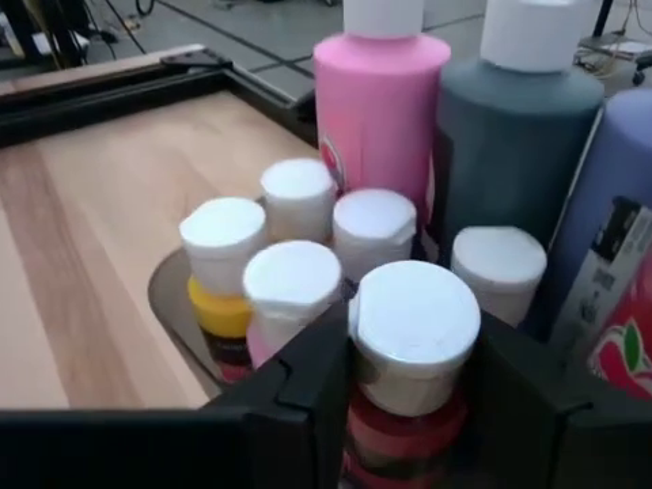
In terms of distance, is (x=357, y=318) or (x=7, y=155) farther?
(x=7, y=155)

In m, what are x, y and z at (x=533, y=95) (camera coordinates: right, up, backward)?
(0.057, 0.041, -0.118)

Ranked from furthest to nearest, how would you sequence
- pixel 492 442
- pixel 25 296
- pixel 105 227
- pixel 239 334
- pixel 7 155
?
pixel 7 155 > pixel 105 227 > pixel 25 296 > pixel 239 334 > pixel 492 442

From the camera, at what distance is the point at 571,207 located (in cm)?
12.9

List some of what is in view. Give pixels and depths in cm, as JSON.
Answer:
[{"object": "yellow-bodied bottle", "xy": [223, 299], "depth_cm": 14.2}, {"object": "small red bottle", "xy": [406, 413], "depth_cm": 9.1}]

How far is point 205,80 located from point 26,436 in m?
0.491

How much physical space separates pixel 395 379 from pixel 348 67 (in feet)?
0.340

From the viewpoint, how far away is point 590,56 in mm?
2691

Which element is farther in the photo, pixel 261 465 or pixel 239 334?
pixel 239 334

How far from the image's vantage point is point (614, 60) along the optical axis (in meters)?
2.626

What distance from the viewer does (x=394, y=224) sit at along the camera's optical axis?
0.134 metres

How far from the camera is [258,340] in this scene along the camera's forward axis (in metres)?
0.122

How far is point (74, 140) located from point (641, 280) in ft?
1.473

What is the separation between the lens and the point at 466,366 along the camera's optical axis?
0.298 feet

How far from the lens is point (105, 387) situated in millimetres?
219

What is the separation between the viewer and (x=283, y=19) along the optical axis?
12.144 feet

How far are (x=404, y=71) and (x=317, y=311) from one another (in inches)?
3.25

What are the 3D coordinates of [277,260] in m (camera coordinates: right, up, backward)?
(-0.013, -0.004, -0.121)
